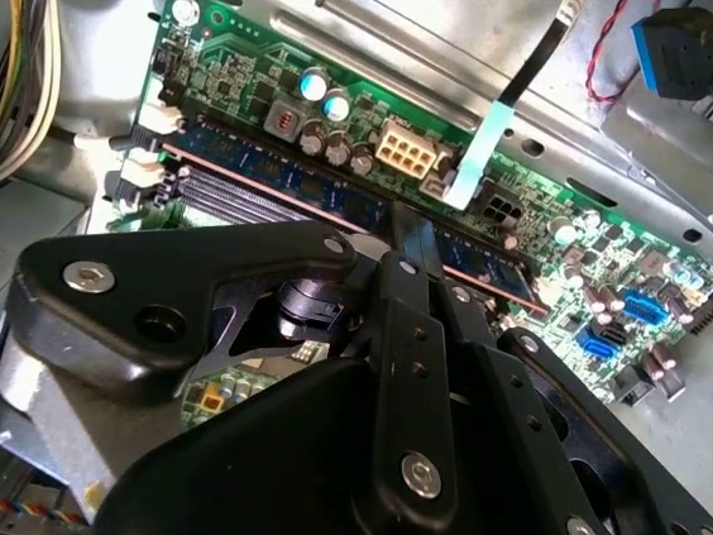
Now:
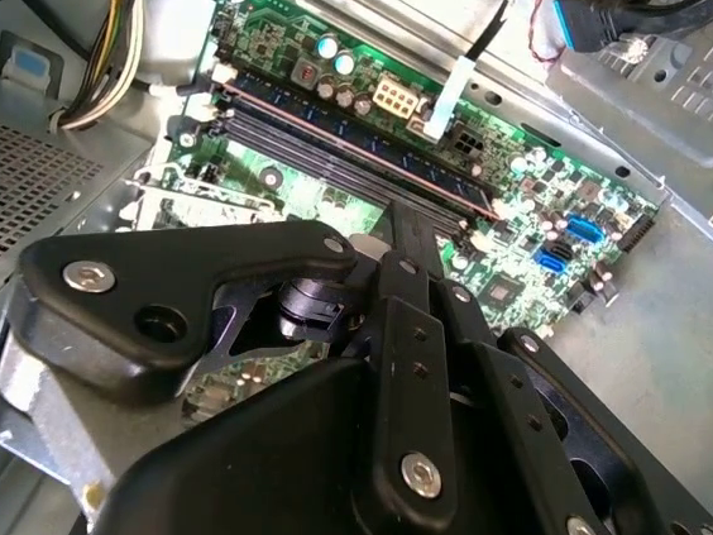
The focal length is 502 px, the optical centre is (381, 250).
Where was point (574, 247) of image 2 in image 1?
[627, 326]
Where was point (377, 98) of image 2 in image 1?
[381, 152]
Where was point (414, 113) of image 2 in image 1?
[430, 170]
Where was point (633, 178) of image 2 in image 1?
[706, 243]
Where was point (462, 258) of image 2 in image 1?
hidden
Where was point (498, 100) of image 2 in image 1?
[539, 150]
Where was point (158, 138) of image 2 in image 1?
[95, 198]
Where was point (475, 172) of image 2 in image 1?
[510, 245]
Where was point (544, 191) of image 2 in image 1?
[594, 262]
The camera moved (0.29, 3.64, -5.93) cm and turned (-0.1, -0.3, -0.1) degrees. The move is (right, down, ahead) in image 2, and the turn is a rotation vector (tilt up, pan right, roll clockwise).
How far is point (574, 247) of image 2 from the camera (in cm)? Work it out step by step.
In image 1: (627, 326)
Lens distortion: small
With the camera's turn undone = (627, 326) rotated by (0.1, 0.3, 0.1) degrees = (630, 326)
Shift in y = 326 - 247 = 79 px
Pixels from centre = 326 - 250 = 76 px
Depth = (focal length × move down - pixels from centre × move ahead) / shift = (502 × 3.64 - 76 × (-5.93)) / 79 = (1827.28 - (-450.68)) / 79 = 2277.96 / 79 = 28.8 cm
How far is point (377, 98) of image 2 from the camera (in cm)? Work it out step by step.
In image 1: (381, 152)
Lens distortion: small
With the camera's turn undone = (381, 152) rotated by (0.1, 0.3, 0.1) degrees = (384, 151)
Shift in y = 151 - 98 = 53 px
Pixels from centre = 151 - 250 = -99 px
Depth = (focal length × move down - pixels from centre × move ahead) / shift = (502 × 3.64 - (-99) × (-5.93)) / 53 = (1827.28 - 587.07) / 53 = 1240.21 / 53 = 23.4 cm
